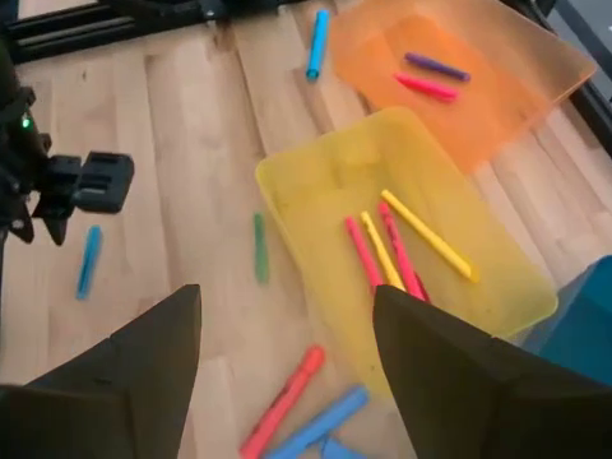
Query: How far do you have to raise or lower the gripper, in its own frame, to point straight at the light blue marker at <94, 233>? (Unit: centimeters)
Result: down: 11.9 centimeters
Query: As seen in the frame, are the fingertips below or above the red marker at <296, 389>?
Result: above
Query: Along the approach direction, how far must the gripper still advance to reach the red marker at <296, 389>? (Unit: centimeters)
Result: 21.6 centimeters
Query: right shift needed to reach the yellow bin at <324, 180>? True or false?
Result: true
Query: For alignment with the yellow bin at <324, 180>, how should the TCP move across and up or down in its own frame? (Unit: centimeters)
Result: right: 7.6 centimeters / down: 6.1 centimeters
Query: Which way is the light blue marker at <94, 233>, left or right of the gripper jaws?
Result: left
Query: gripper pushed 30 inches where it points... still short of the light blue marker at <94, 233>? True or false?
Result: false
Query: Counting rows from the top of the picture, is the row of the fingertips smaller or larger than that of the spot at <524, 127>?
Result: larger
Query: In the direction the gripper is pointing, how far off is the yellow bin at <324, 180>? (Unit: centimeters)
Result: 39.2 centimeters
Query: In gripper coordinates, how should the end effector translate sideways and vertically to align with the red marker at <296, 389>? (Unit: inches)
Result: right: 1.2 inches / down: 8.7 inches
